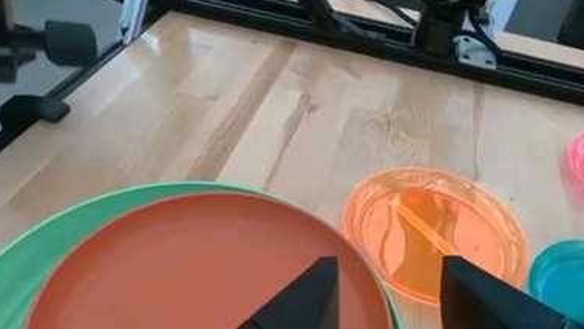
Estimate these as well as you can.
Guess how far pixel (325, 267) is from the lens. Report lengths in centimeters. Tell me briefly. 9.8 cm, roughly.
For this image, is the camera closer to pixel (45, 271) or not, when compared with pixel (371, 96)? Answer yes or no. yes
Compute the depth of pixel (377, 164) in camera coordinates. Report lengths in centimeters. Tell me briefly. About 49.1 cm from the camera.
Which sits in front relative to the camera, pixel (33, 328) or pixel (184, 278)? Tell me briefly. Pixel (33, 328), by the look of it.
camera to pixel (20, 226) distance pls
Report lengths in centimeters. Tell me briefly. It's roughly 39.4 cm from the lens.
